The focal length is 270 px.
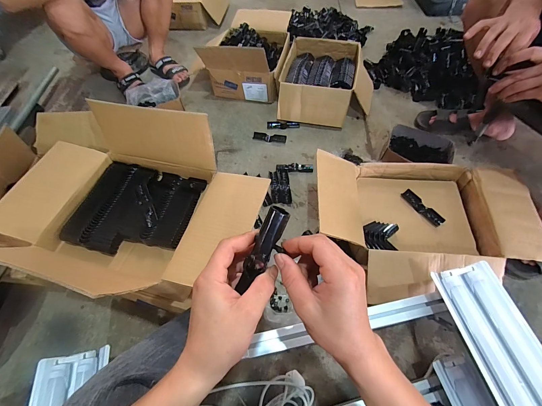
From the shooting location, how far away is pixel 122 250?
0.59 metres

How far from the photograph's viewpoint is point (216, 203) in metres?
0.57

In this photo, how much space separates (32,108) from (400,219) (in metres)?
1.50

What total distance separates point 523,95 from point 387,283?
0.49 metres

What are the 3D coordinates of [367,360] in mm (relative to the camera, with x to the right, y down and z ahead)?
(89, 146, 246)

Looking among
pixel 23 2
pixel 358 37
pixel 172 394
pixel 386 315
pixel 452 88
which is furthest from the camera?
pixel 358 37

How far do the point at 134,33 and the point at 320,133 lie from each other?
36.77 inches

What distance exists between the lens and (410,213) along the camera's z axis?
757mm

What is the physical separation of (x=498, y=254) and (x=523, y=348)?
0.25m

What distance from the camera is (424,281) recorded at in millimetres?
636

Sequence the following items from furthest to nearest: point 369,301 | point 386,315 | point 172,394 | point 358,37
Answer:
point 358,37 → point 369,301 → point 386,315 → point 172,394

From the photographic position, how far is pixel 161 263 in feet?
1.91

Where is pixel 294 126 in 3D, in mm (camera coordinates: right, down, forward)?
(97, -315, 1090)

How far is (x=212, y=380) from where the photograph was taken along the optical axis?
0.23 m

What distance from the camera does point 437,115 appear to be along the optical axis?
3.409ft

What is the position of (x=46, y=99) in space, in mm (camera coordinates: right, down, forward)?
(-1003, -464, 1189)

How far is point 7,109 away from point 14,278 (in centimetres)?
93.8

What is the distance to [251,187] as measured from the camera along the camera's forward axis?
1.881ft

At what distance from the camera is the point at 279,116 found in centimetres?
106.6

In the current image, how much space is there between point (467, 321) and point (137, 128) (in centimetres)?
79.3

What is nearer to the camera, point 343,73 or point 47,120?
point 47,120

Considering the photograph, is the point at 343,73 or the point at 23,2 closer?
the point at 23,2

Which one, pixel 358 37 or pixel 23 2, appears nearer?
pixel 23 2
